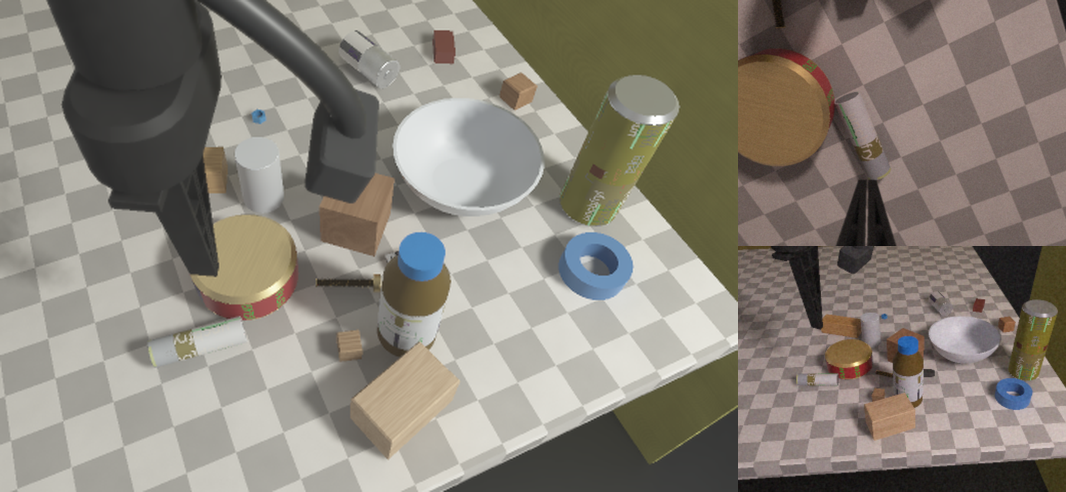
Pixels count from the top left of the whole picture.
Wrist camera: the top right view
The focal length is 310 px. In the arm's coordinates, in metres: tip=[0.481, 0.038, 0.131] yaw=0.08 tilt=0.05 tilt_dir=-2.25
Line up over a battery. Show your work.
Battery: at (863, 135)
Where the gripper would land: (874, 100)
Error right in the image ≈ -0.008 m
Error up in the image ≈ -0.021 m
Image right, in the arm's axes = (cos(yaw), sin(yaw)) = (cos(0.08), sin(0.08)) = (0.997, 0.080)
Image up, in the arm's axes = (-sin(yaw), cos(yaw)) = (-0.080, 0.997)
Move = error right × image right + error up × image up = -0.008 × (0.997, 0.080) + (-0.021) × (-0.080, 0.997) = (-0.006, -0.022) m
New position = tip + move = (0.481, 0.038) + (-0.006, -0.022) = (0.475, 0.016) m
Length of the move = √((-0.006)² + (-0.022)²) = 0.023 m
Lined up before moving (within 0.02 m)? 0.023 ≥ 0.02, so no
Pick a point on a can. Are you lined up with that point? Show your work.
Can: at (773, 107)
Where the gripper would land: (874, 100)
Error right in the image ≈ -0.069 m
Error up in the image ≈ 0.005 m (as if seen from straight overhead; perspective puts the point's pixel below the landing spot)
Image right, in the arm's axes = (cos(yaw), sin(yaw)) = (cos(0.08), sin(0.08)) = (0.997, 0.080)
Image up, in the arm's axes = (-sin(yaw), cos(yaw)) = (-0.080, 0.997)
Move = error right × image right + error up × image up = -0.069 × (0.997, 0.080) + 0.005 × (-0.080, 0.997) = (-0.069, -0.001) m
New position = tip + move = (0.481, 0.038) + (-0.069, -0.001) = (0.412, 0.037) m
Length of the move = √((-0.069)² + (-0.001)²) = 0.069 m
Lined up (within 0.02 m)? 0.069 ≥ 0.02, so no
